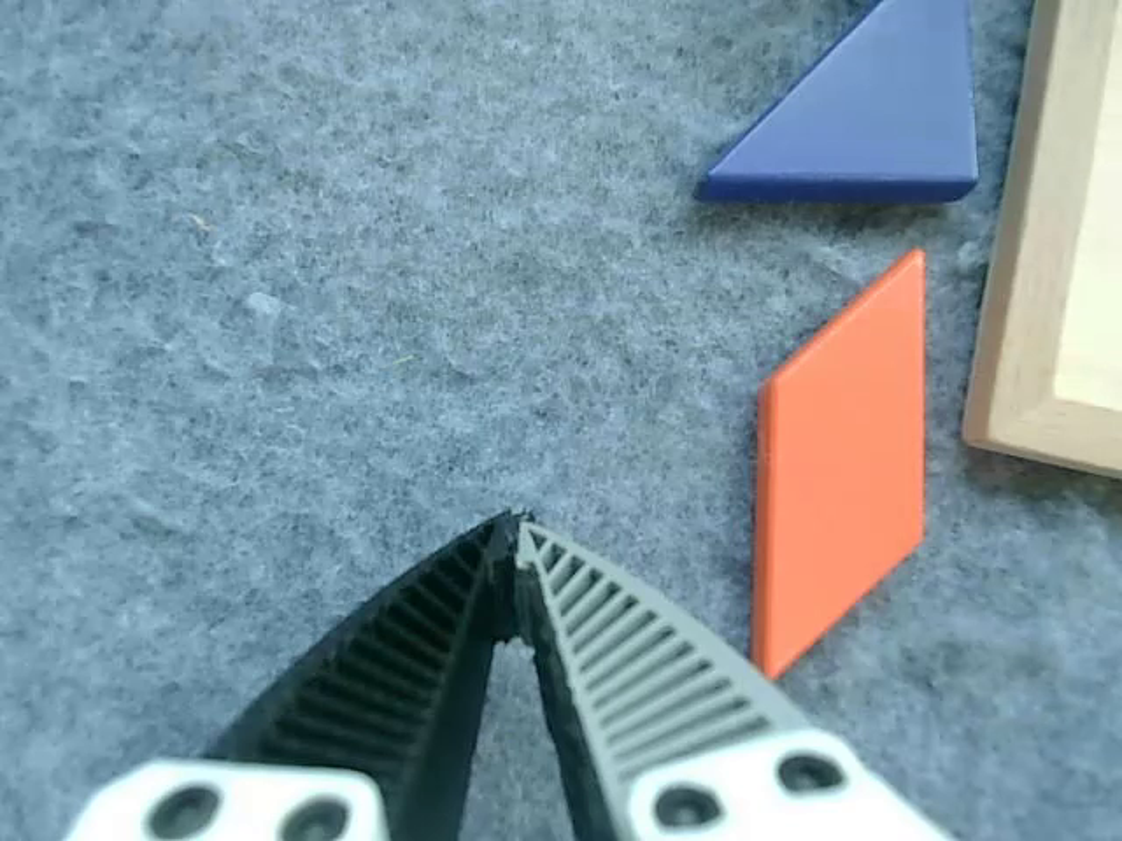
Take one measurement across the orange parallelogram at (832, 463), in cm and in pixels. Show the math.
Physical size: about 2.6 cm
Opposite edges: (759, 461), (922, 466)
Size in the image = sqrt((922 - 759)^2 + (466 - 461)^2) = 163 px
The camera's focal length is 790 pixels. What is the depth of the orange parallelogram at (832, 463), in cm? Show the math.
Distance from the camera = focal length * physical size / size in the image = 790 * 2.6 / 163 = 12.6 cm
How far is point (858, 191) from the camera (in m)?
0.13
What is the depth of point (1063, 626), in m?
0.13
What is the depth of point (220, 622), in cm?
13.2
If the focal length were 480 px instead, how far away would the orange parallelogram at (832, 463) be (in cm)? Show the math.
Distance from the camera = focal length * physical size / size in the image = 480 * 2.6 / 163 = 7.7 cm
